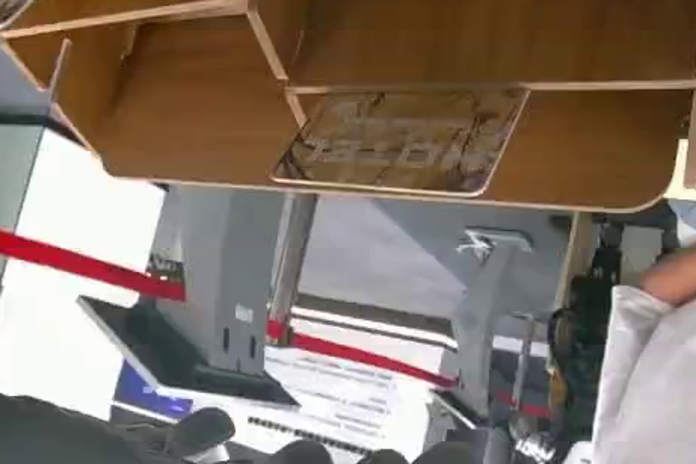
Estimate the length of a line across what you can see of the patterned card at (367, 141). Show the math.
Real size: about 5.3 cm
Edges: (292, 141), (508, 141)
Apparent size = 508 - 292 = 216 px
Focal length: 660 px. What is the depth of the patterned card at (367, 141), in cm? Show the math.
Distance = focal length * real size / apparent size = 660 * 5.3 / 216 = 16.2 cm
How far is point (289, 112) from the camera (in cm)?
21.1
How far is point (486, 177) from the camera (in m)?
0.14
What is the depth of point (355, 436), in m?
6.85
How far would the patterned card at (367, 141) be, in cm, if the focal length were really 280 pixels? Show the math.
Distance = focal length * real size / apparent size = 280 * 5.3 / 216 = 6.9 cm
